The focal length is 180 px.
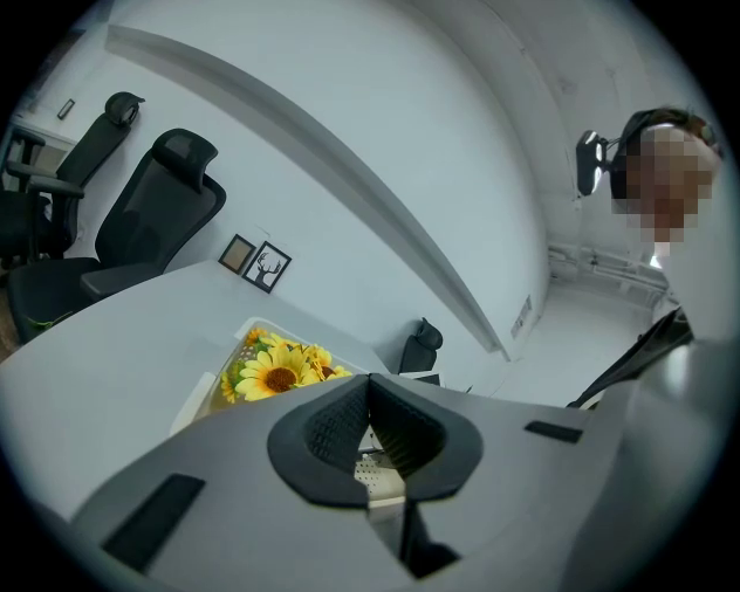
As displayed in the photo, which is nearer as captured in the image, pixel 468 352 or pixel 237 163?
pixel 237 163

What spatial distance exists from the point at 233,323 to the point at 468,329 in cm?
178.2

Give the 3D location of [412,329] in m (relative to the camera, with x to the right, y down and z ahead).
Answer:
(0.307, 0.241, 1.239)

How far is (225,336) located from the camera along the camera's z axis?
347 millimetres

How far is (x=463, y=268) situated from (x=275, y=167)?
1179mm

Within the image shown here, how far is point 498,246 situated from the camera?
1185mm

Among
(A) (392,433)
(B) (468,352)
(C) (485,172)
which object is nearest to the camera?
(A) (392,433)

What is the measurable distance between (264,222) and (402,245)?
727mm

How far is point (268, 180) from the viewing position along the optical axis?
62.7 centimetres

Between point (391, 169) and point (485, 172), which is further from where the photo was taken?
point (485, 172)

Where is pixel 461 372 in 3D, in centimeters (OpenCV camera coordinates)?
(104.5, 87.7, 179.6)

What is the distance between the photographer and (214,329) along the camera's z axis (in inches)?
13.22

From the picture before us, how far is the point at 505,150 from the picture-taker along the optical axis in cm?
94.7

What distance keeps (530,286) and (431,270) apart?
67.34 inches

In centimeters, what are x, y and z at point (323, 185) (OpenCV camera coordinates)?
(-21.5, -51.7, 72.7)

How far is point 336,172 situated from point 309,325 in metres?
0.737

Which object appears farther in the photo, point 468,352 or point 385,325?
point 468,352

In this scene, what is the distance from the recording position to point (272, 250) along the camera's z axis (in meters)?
0.732

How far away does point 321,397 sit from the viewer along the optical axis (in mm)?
79

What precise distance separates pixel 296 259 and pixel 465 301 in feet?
4.285

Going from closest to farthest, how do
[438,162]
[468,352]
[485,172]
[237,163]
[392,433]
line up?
1. [392,433]
2. [237,163]
3. [438,162]
4. [485,172]
5. [468,352]

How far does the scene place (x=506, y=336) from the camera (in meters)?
1.773

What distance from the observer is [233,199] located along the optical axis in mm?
592
